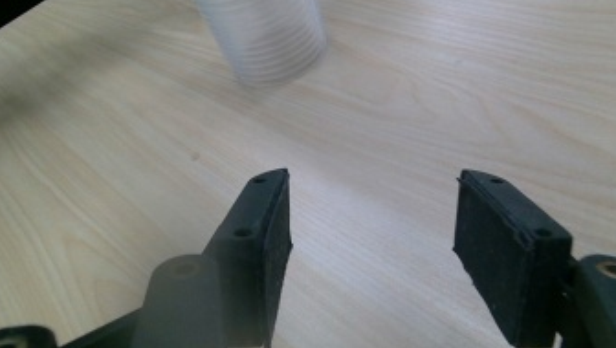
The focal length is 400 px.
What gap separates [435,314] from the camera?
0.143 meters

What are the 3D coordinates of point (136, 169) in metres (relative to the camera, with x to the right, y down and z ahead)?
(-0.103, -0.003, 0.248)

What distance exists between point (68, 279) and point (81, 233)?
0.091 feet

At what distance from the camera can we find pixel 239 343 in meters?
0.080

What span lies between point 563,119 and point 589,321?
14.6cm

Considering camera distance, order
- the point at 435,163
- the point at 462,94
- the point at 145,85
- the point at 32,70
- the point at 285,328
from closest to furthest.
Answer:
the point at 285,328 < the point at 435,163 < the point at 462,94 < the point at 145,85 < the point at 32,70

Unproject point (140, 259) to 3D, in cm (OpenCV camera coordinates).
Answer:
(-8.3, 4.3, 20.4)

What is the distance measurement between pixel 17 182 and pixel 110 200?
0.298ft

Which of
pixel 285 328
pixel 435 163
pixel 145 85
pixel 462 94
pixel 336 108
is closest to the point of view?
pixel 285 328

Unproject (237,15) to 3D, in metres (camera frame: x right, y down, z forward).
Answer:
(-0.039, -0.088, 0.225)

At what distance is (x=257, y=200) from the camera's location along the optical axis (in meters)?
0.089

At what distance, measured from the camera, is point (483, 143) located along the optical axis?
0.592 ft

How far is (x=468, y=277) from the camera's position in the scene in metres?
0.147

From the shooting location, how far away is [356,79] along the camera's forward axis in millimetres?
236

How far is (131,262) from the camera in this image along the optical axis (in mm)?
205

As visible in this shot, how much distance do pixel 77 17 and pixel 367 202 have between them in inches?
15.94

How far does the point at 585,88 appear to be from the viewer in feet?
0.593

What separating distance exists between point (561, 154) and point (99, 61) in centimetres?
35.5

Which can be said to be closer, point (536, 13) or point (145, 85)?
point (536, 13)

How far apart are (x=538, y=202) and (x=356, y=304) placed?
0.278 feet

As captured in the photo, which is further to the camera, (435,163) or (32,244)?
(32,244)

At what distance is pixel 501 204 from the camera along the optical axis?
81 mm

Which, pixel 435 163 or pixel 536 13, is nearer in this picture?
pixel 435 163
